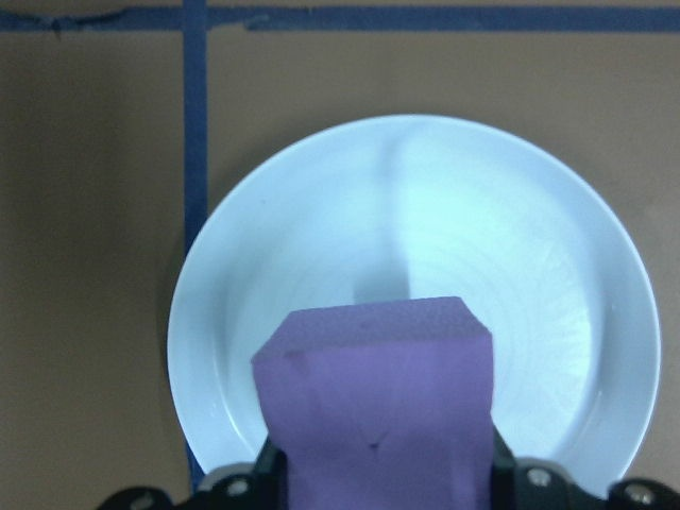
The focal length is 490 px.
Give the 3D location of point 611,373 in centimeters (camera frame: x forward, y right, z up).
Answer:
(22.7, 12.4, -5.5)

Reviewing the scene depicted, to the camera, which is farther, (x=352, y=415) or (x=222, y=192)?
(x=222, y=192)

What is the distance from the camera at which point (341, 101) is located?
9.15 inches

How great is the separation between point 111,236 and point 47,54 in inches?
3.59

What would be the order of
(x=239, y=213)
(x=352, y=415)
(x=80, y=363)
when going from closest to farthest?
(x=352, y=415)
(x=239, y=213)
(x=80, y=363)

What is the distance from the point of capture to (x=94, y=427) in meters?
0.25

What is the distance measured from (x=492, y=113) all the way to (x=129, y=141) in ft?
0.57

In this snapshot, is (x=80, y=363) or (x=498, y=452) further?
(x=80, y=363)

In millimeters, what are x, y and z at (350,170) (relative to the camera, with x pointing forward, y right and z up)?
(223, 3, 38)

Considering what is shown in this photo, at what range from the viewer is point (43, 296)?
0.24 m

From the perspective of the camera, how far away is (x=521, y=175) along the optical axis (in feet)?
0.72

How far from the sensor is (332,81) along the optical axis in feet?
0.76

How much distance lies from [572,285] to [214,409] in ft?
0.58

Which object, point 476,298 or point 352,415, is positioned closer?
point 352,415

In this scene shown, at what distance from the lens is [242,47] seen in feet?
0.76

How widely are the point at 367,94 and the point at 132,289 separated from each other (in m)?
0.15

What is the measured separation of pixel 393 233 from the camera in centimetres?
23.0

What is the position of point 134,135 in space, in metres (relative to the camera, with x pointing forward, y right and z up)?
(0.234, -0.100, 0.057)

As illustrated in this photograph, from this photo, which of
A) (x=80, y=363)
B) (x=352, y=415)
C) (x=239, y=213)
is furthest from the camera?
(x=80, y=363)

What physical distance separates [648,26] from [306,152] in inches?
6.70

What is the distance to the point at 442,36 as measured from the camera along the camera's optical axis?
229mm

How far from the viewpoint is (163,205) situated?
9.27 inches

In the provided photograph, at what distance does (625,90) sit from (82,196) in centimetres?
26.3
